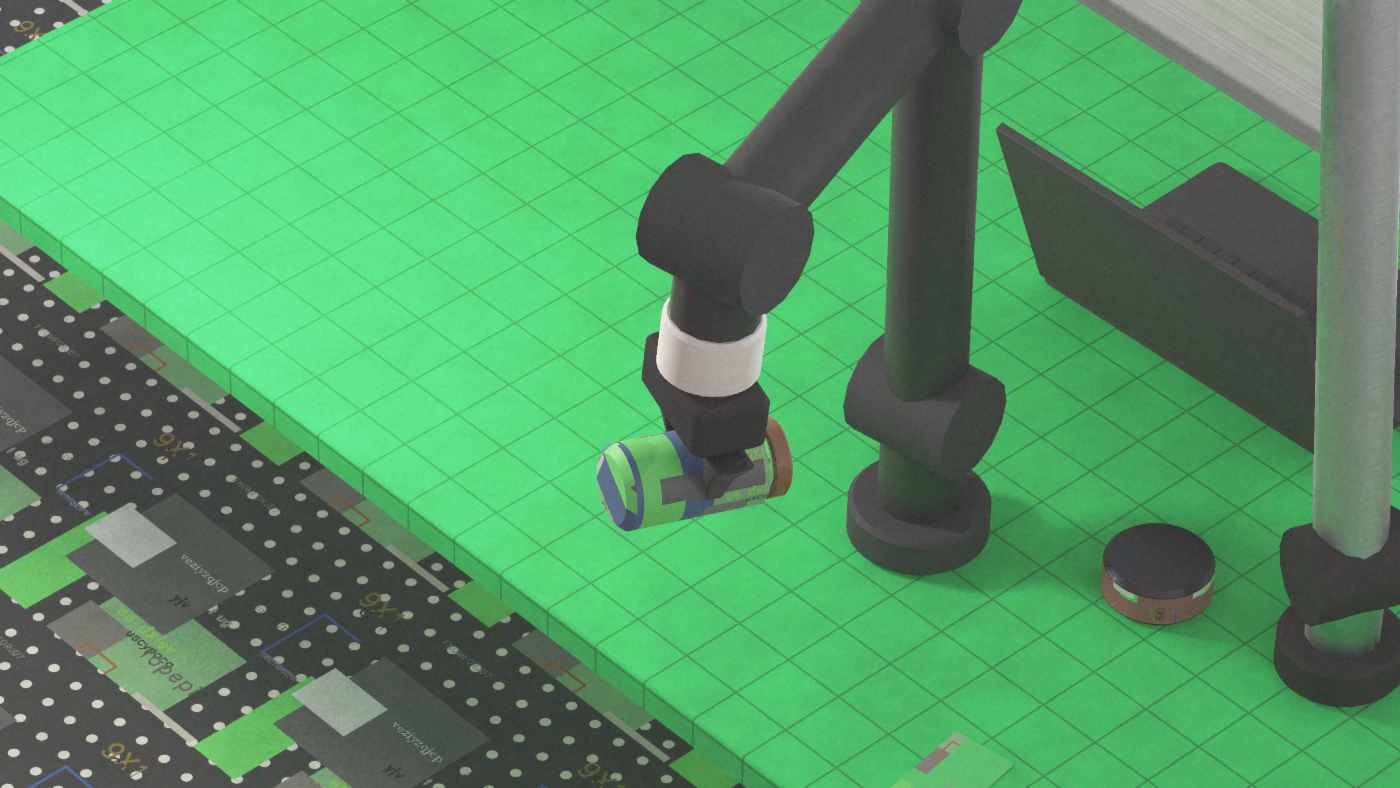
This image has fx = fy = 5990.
Let me check the distance from the laptop located at (1186, 279) to the jar located at (676, 479). Roughly is fine.
=> Roughly 56 centimeters.
How far is the laptop located at (1186, 279) from me, looking through this camera? Roughly is fine.
=> Close to 459 centimeters.
What's the 3D distance the surface at (215, 748) to the surface at (1310, 193)? Roughly is fine.
=> Somewhere around 111 centimeters.
For this image, determine the depth of the jar located at (676, 479). Roughly is fine.
=> That's 421 centimeters.
Range to the can located at (1158, 574)? Roughly is fine.
=> That's 450 centimeters.
i need the depth for the surface at (1088, 713)
Roughly is fine.
=> I'd say 443 centimeters.
